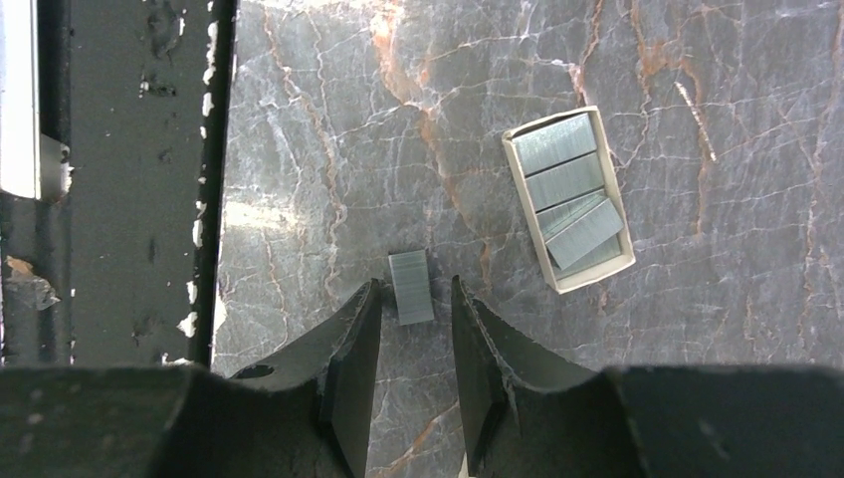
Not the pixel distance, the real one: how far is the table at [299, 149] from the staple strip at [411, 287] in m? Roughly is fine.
~0.06 m.
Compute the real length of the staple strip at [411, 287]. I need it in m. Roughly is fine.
~0.03 m.
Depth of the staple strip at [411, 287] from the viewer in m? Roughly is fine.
~0.15 m.
